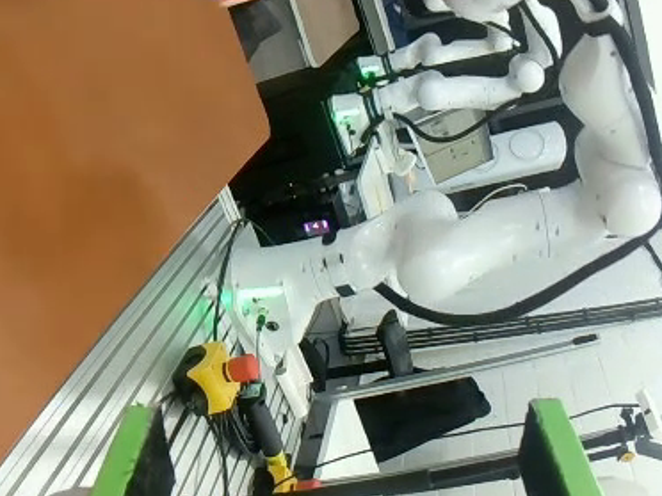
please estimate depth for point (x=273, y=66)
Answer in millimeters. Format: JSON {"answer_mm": 2539}
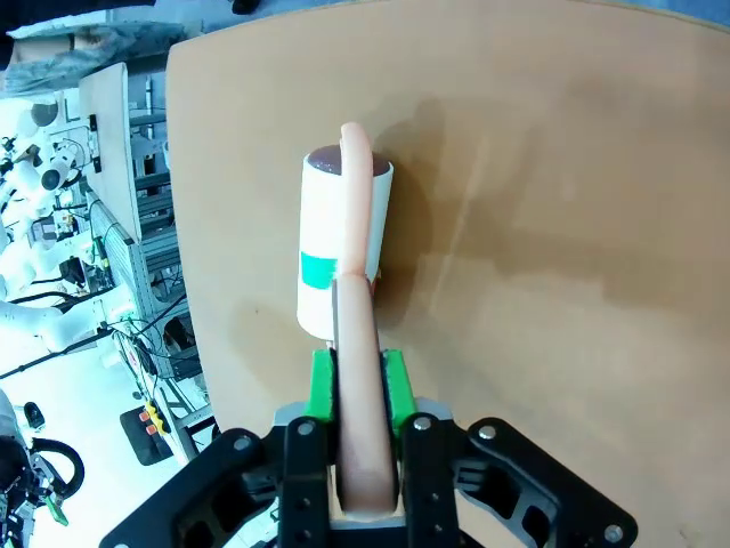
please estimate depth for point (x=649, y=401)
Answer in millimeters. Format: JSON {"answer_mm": 143}
